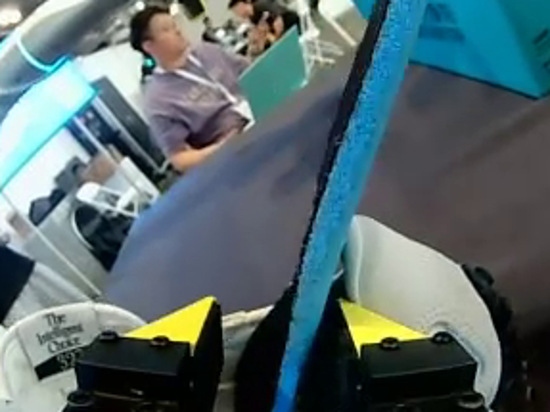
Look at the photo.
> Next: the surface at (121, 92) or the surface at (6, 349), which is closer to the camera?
The surface at (6, 349) is nearer.
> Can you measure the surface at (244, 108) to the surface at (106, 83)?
Somewhere around 385.8 cm.
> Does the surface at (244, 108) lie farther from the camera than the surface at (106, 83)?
no
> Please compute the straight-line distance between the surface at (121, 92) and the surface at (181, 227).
Looks like 468.8 cm.
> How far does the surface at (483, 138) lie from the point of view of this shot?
I'd estimate 29.5 cm.
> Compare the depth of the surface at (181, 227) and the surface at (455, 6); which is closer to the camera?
Should be the surface at (455, 6).
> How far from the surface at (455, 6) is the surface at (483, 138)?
I'd say 11.8 cm.
